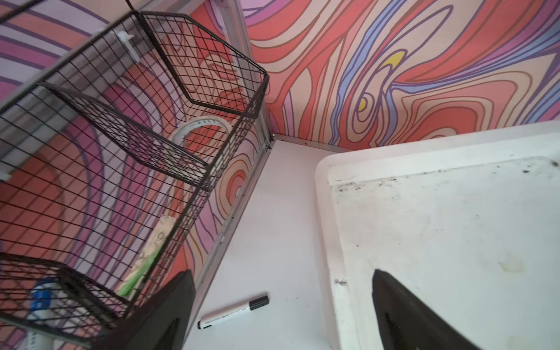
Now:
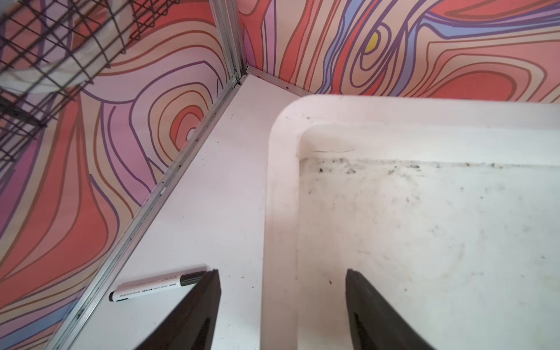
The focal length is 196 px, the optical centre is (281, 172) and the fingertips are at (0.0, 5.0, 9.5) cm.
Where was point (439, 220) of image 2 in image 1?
[413, 205]
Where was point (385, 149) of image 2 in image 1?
[375, 173]
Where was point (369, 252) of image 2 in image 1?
[376, 227]
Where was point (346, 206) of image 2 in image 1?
[358, 206]
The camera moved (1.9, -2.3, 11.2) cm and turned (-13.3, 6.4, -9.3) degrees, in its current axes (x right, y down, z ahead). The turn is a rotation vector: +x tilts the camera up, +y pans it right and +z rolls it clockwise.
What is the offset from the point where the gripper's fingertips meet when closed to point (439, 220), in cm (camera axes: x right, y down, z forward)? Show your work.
Match in image 1: (413, 205)
Lens distortion: small
Corrected for the turn = (413, 205) rotated by (13.3, -6.4, 9.3) degrees = (378, 176)
Disparity in x = 378 - 439 = -61 px
Pixels from centre = 378 - 281 = 97 px
Depth = (focal length · move right - pixels from centre · move ahead) / disparity = (196 · 1.9 - 97 · 11.2) / (-61) = (372.4 - 1086.4) / (-61) = -714 / (-61) = 11.7 cm
Right of the camera = (x - centre x) · depth / focal length = (439 - 281) · 11.7 / 196 = 9.4 cm
Down from the camera = (y - centre y) · depth / focal length = (220 - 172) · 11.7 / 196 = 2.9 cm
From the fingertips = (right, down, depth) - fingertips = (9.4, 2.9, 11.7) - (0.0, 5.0, 9.5) = (9.4, -2.1, 2.2) cm
Would the fingertips close on that exact spot? no
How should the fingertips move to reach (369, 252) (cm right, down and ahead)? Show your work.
Match in image 1: (376, 227)
Lens distortion: small
Corrected for the turn = (376, 227) rotated by (13.3, -6.4, 9.3) degrees = (341, 191)
Disparity in y = 191 - 252 = -61 px
Pixels from centre = 191 - 172 = 19 px
Depth = (focal length · move down - pixels from centre · move ahead) / disparity = (196 · (-2.3) - 19 · 11.2) / (-61) = (-450.8 - 212.8) / (-61) = -663.6 / (-61) = 10.9 cm
Right of the camera ≈ 4.9 cm
Down from the camera ≈ 4.2 cm
From the fingertips = (right, down, depth) - fingertips = (4.9, 4.2, 10.9) - (0.0, 5.0, 9.5) = (4.9, -0.8, 1.4) cm
Would the fingertips close on that exact spot? no
